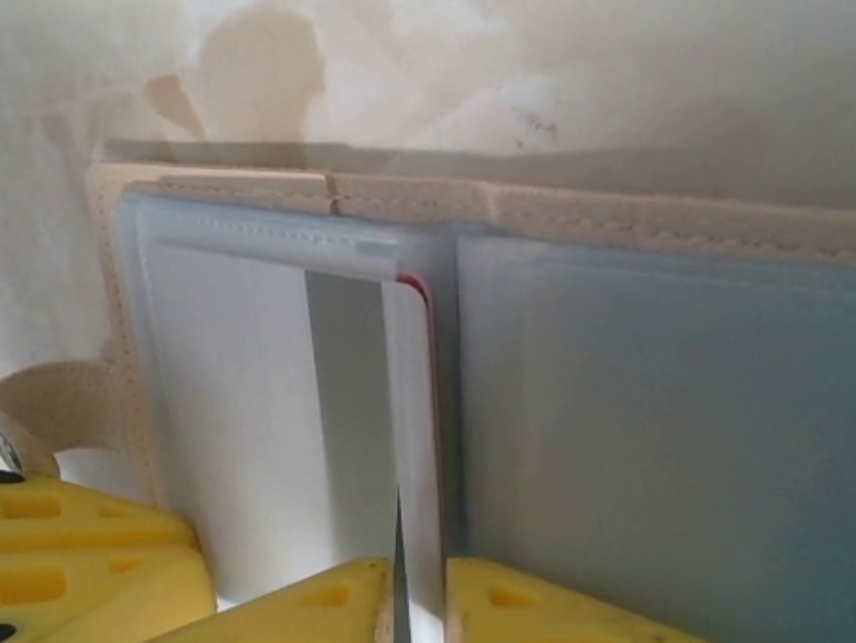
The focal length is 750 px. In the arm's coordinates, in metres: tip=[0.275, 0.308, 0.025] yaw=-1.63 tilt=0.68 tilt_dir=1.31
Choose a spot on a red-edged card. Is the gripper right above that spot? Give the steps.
Red-edged card: at (421, 290)
Spot straight below the gripper: (446, 572)
Error right in the image ≈ -0.005 m
Error up in the image ≈ 0.037 m
Image right, in the arm's axes = (cos(yaw), sin(yaw)) = (cos(-1.63), sin(-1.63)) = (-0.059, -0.998)
Image up, in the arm's axes = (-sin(yaw), cos(yaw)) = (0.998, -0.059)
Move = error right × image right + error up × image up = -0.005 × (-0.059, -0.998) + 0.037 × (0.998, -0.059) = (0.037, 0.003) m
New position = tip + move = (0.275, 0.308) + (0.037, 0.003) = (0.312, 0.311) m
Length of the move = √(0.037² + 0.003²) = 0.037 m
Lined up (within 0.02 m)? 0.037 ≥ 0.02, so no
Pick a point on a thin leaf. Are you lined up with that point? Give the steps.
Thin leaf: at (413, 455)
Spot straight below the gripper: (446, 572)
Error right in the image ≈ -0.006 m
Error up in the image ≈ 0.015 m
Image right, in the arm's axes = (cos(yaw), sin(yaw)) = (cos(-1.63), sin(-1.63)) = (-0.059, -0.998)
Image up, in the arm's axes = (-sin(yaw), cos(yaw)) = (0.998, -0.059)
Move = error right × image right + error up × image up = -0.006 × (-0.059, -0.998) + 0.015 × (0.998, -0.059) = (0.015, 0.005) m
New position = tip + move = (0.275, 0.308) + (0.015, 0.005) = (0.290, 0.313) m
Length of the move = √(0.015² + 0.005²) = 0.016 m
Lined up (within 0.02 m)? 0.016 < 0.02, so yes
